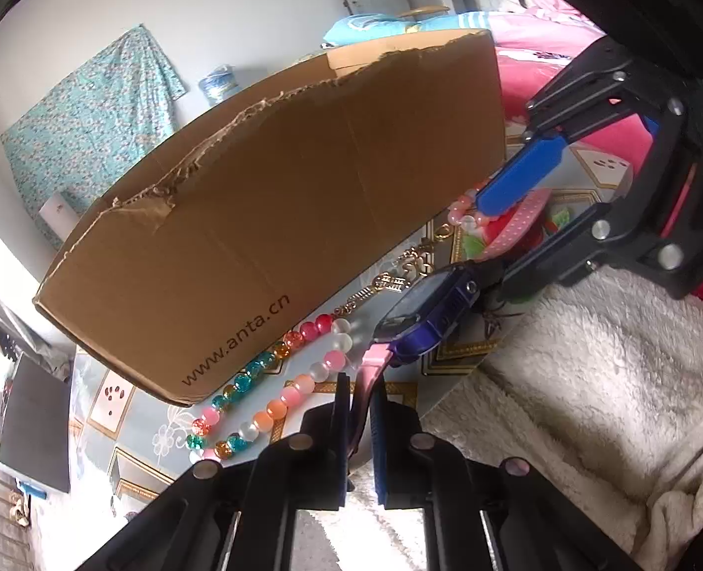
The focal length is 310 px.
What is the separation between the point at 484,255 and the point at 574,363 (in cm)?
7.5

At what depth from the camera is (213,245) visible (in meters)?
0.12

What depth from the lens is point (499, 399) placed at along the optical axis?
12.1cm

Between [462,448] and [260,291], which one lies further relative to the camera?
[260,291]

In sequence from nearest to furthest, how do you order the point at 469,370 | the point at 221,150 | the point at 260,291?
1. the point at 221,150
2. the point at 469,370
3. the point at 260,291

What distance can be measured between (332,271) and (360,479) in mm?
106

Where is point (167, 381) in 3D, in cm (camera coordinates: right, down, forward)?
(-9.6, 4.8, 13.2)

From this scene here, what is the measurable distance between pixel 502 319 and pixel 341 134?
11.3 centimetres

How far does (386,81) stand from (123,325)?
0.16 m

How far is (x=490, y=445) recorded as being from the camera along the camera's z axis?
0.355ft

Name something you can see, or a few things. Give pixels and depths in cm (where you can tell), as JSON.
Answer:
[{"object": "gold chain", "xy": [393, 279]}, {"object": "white fleecy blanket", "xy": [603, 388]}, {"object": "purple watch", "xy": [429, 313], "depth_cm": 10.7}, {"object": "brown cardboard box", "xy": [275, 209], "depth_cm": 12.7}]

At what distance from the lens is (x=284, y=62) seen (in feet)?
6.07

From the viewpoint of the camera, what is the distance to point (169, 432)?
149 millimetres

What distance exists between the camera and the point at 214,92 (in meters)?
1.57

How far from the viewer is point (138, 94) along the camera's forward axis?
4.494 feet

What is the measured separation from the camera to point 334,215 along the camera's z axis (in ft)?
0.49

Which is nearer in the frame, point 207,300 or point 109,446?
point 207,300

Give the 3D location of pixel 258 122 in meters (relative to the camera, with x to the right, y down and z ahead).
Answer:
(-0.036, -0.063, 0.102)
